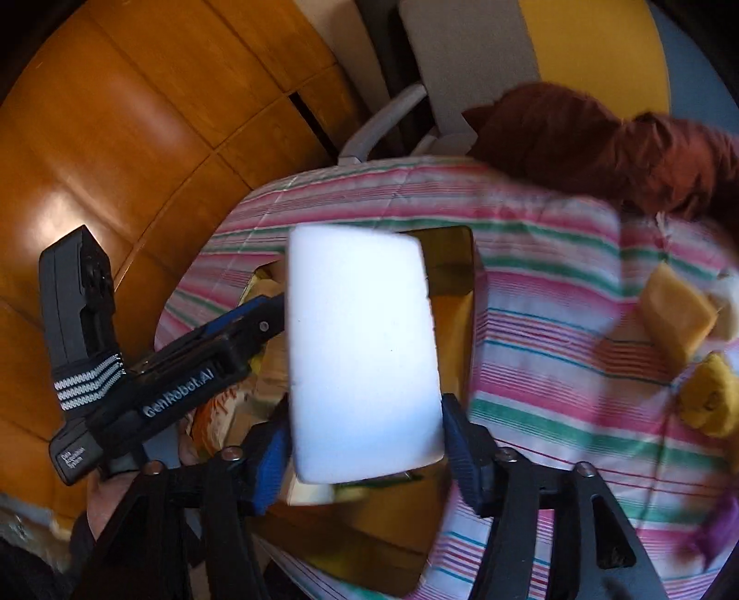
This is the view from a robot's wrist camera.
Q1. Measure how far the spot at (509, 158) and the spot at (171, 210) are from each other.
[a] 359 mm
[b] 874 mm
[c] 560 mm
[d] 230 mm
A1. b

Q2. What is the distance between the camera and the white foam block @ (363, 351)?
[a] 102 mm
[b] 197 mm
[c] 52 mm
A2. a

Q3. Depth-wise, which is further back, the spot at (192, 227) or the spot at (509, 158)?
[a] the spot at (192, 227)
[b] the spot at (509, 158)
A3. a

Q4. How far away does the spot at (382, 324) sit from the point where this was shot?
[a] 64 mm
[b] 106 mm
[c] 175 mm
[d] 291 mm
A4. b

